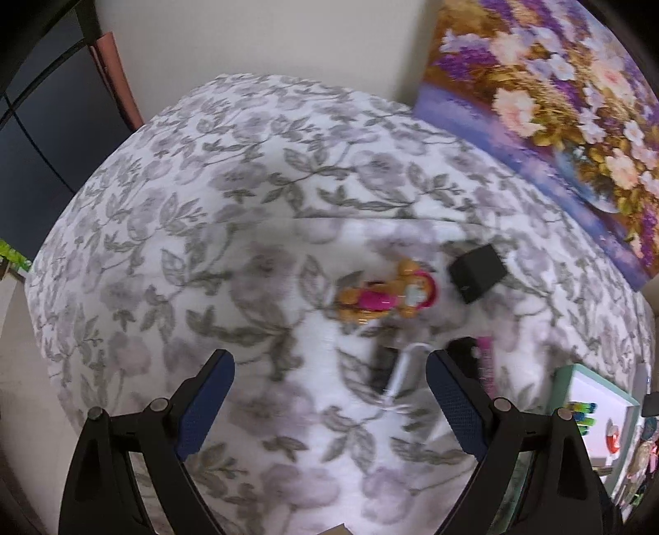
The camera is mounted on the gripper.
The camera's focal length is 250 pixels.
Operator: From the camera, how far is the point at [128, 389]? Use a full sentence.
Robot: The distance from the camera to the point at [128, 389] is 17.8 cm.
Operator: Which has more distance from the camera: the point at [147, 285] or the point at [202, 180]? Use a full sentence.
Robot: Comparing how far the point at [202, 180] and the point at [147, 285] are from the camera, the farther is the point at [202, 180].
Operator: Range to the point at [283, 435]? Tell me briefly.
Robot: The point at [283, 435] is at a depth of 17.3 cm.
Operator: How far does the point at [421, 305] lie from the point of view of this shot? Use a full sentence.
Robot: From the lens, the point at [421, 305] is about 19.7 cm away.
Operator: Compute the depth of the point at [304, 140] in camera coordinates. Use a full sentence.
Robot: In this image, the depth of the point at [304, 140] is roughly 30.0 cm.
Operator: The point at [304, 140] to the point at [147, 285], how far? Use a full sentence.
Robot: distance from the point at [304, 140] to the point at [147, 285] is roughly 26.4 cm
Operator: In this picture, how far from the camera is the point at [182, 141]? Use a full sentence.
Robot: In camera coordinates, the point at [182, 141] has a depth of 31.5 cm.
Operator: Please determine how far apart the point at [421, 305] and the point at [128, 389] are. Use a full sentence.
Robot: The actual distance between the point at [421, 305] and the point at [128, 389] is close to 29.2 cm.
